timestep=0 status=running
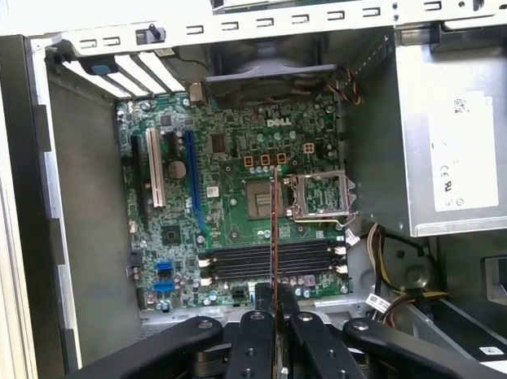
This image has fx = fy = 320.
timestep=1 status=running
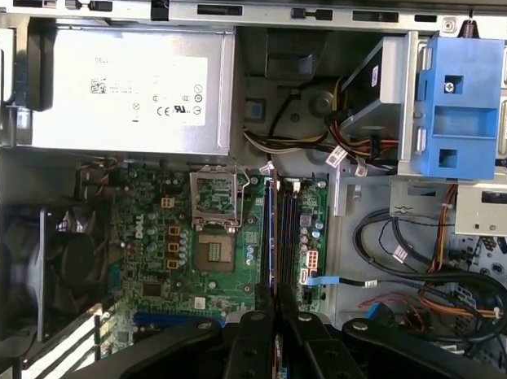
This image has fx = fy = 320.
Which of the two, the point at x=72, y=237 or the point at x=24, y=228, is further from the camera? The point at x=72, y=237.
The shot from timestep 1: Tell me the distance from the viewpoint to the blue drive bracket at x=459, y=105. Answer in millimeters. 187 mm.
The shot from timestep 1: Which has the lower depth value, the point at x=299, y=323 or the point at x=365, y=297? The point at x=299, y=323.
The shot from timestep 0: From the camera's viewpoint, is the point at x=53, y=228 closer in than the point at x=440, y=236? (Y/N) Y.
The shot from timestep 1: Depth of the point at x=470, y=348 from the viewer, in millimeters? 271 mm.
